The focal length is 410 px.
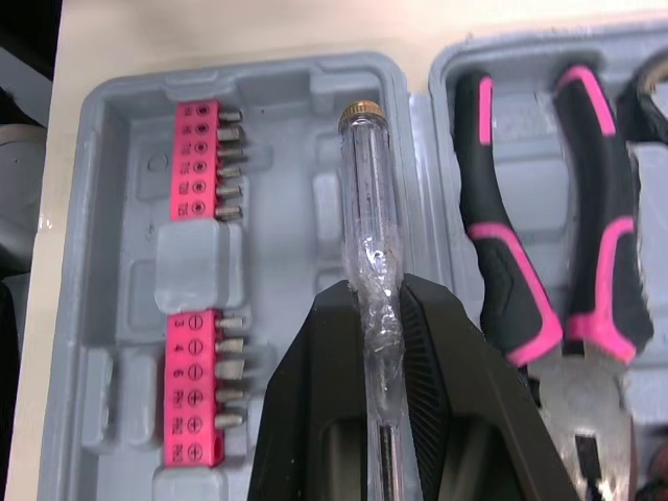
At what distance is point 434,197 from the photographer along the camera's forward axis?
150 mm

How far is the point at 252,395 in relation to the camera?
0.459 feet

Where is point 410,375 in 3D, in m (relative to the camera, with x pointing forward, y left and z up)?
(0.080, -0.015, -0.024)

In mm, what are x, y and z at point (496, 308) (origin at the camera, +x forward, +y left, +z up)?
(132, -52, -19)

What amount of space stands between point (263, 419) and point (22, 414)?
5.67 inches

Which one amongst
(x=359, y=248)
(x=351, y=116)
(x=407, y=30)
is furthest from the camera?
(x=407, y=30)

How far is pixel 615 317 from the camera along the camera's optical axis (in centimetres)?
12.8

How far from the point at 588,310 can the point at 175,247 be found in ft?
0.458

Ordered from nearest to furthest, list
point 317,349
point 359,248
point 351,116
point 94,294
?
1. point 317,349
2. point 359,248
3. point 351,116
4. point 94,294

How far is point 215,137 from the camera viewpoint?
15.8 centimetres

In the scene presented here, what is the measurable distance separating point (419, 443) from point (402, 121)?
115 millimetres

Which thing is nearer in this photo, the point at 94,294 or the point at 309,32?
the point at 94,294

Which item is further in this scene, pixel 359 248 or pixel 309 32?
pixel 309 32

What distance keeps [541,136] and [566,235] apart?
0.039m

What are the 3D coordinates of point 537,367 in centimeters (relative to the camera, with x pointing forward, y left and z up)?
(13.1, -6.5, -3.8)

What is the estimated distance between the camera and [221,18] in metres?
0.195

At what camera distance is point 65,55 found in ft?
0.639

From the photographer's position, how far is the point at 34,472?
0.480 ft

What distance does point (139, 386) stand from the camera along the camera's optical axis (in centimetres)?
13.5

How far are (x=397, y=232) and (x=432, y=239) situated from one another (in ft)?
0.150

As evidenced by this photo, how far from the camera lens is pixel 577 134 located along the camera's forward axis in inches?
5.98

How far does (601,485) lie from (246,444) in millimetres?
111

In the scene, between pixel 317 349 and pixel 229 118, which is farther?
pixel 229 118
